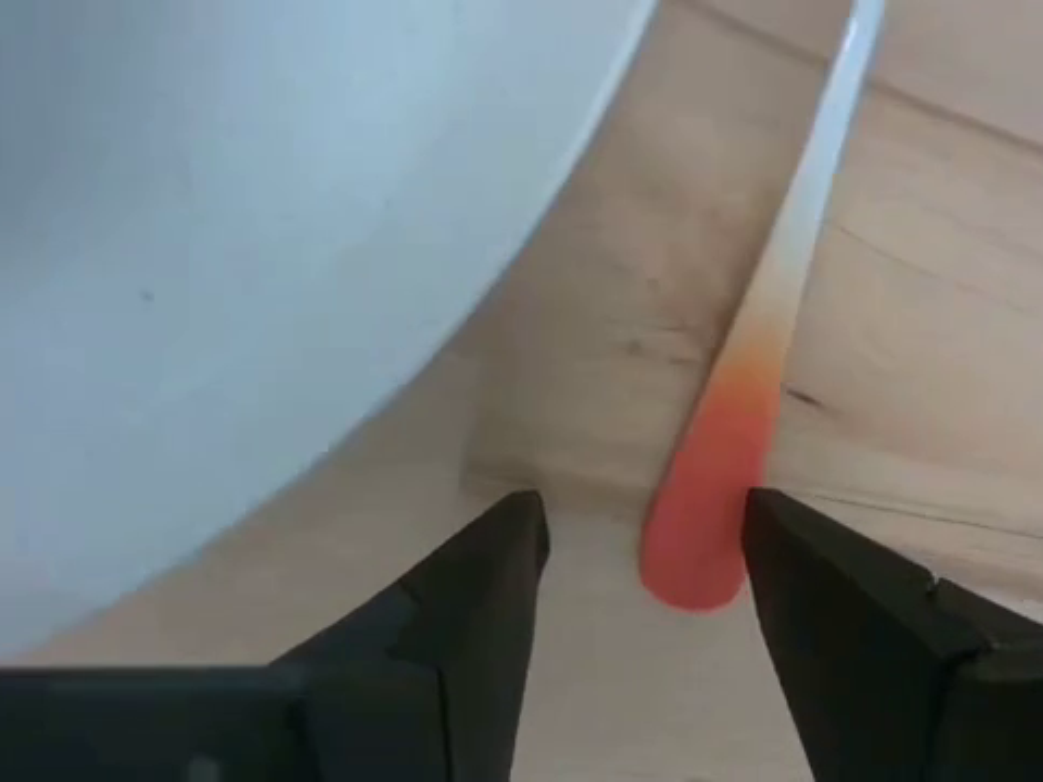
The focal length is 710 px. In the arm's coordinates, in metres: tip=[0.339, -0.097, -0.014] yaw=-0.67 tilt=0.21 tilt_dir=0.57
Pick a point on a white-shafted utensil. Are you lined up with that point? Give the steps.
White-shafted utensil: at (811, 174)
Spot straight below the gripper: (637, 507)
Gap right in the picture ≈ 0.025 m
Gap up in the picture ≈ 0.052 m
Picture right, in the arm's axes = (cos(yaw), sin(yaw)) = (cos(-0.67), sin(-0.67)) = (0.784, -0.621)
Picture up, in the arm's axes = (-sin(yaw), cos(yaw)) = (0.621, 0.784)
Move = gap right × picture right + gap up × picture up = 0.025 × (0.784, -0.621) + 0.052 × (0.621, 0.784) = (0.052, 0.025) m
New position = tip + move = (0.339, -0.097) + (0.052, 0.025) = (0.391, -0.072) m
Distance to move = √(0.052² + 0.025²) = 0.058 m
Lined up (within 0.02 m)? 0.058 ≥ 0.02, so no
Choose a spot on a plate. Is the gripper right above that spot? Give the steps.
Plate: at (205, 261)
Spot straight below the gripper: (637, 507)
Gap right in the picture ≈ -0.061 m
Gap up in the picture ≈ 0.038 m
Picture right, in the arm's axes = (cos(yaw), sin(yaw)) = (cos(-0.67), sin(-0.67)) = (0.784, -0.621)
Picture up, in the arm's axes = (-sin(yaw), cos(yaw)) = (0.621, 0.784)
Move = gap right × picture right + gap up × picture up = -0.061 × (0.784, -0.621) + 0.038 × (0.621, 0.784) = (-0.024, 0.068) m
New position = tip + move = (0.339, -0.097) + (-0.024, 0.068) = (0.315, -0.029) m
Distance to move = √((-0.024)² + 0.068²) = 0.072 m
Lined up (within 0.02 m)? 0.072 ≥ 0.02, so no
